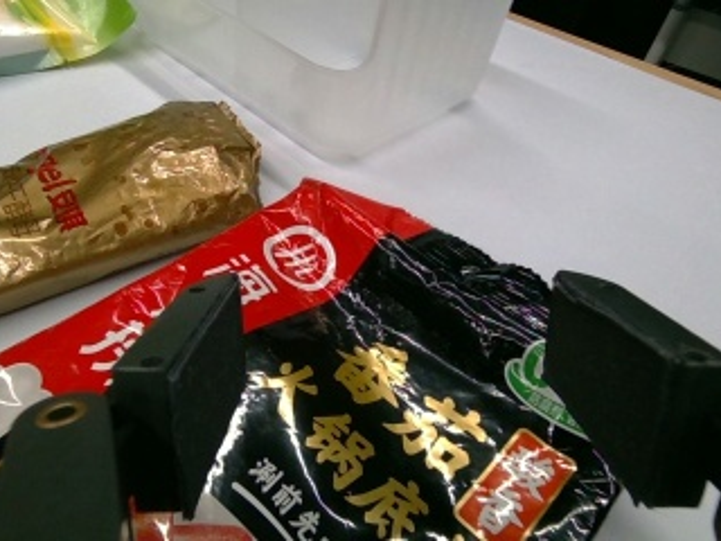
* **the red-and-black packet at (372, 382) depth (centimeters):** 14.4
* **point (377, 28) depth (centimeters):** 19.8
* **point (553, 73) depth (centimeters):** 35.4
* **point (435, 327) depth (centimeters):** 15.6
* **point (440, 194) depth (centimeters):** 24.5
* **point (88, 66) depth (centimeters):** 30.2
